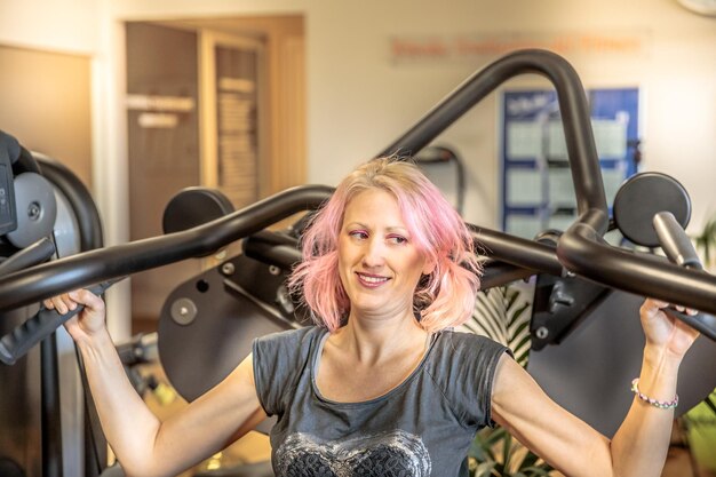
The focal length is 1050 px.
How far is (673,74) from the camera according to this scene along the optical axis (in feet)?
18.7

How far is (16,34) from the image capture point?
5852mm

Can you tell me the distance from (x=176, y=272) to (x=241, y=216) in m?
5.59

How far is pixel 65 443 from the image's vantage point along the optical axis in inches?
90.0

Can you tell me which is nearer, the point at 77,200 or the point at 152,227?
the point at 77,200

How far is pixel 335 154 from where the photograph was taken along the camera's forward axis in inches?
251

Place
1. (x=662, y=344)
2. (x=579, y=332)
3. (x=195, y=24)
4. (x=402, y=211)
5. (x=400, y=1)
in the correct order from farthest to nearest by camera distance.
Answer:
(x=195, y=24) > (x=400, y=1) > (x=579, y=332) > (x=402, y=211) > (x=662, y=344)

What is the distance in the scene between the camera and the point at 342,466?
5.37 feet

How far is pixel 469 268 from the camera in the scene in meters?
1.98

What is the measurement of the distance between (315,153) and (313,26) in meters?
0.76

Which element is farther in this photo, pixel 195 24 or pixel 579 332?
pixel 195 24

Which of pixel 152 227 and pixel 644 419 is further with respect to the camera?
pixel 152 227

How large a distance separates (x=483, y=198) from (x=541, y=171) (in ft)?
1.22

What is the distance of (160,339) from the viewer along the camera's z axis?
7.84 ft

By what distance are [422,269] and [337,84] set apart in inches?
184

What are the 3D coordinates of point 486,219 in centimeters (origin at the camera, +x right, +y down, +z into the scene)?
(75, -11, 610)

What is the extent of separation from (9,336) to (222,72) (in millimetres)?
6451

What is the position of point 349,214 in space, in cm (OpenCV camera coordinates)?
(-1, -4, 170)

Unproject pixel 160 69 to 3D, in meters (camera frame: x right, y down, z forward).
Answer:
(-1.34, -1.15, 7.11)

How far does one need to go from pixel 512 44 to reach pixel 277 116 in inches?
126

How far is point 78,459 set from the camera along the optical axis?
231 cm

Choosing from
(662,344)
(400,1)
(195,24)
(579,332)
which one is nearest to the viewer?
(662,344)

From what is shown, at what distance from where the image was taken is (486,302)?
282 centimetres
